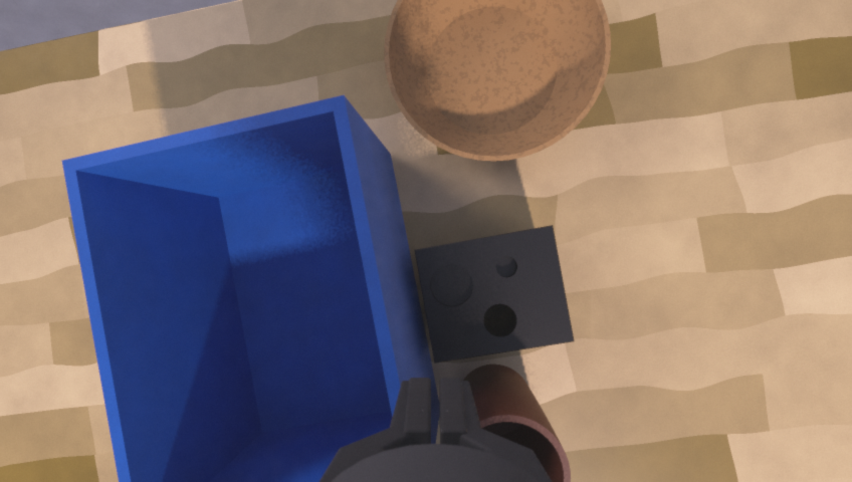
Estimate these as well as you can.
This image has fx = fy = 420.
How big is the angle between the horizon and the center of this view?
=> approximately 85°
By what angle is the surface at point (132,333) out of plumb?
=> approximately 0°
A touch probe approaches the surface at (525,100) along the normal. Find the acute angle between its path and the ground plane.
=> approximately 90°
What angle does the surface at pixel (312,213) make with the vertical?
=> approximately 90°
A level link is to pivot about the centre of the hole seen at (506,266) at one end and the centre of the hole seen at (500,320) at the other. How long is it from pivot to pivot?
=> approximately 3.0 cm
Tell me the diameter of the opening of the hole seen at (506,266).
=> approximately 1.2 cm
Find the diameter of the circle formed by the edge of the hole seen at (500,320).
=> approximately 1.8 cm
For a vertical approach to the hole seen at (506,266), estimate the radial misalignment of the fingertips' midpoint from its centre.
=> approximately 6.1 cm
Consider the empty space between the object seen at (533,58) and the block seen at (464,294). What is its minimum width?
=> approximately 4.3 cm
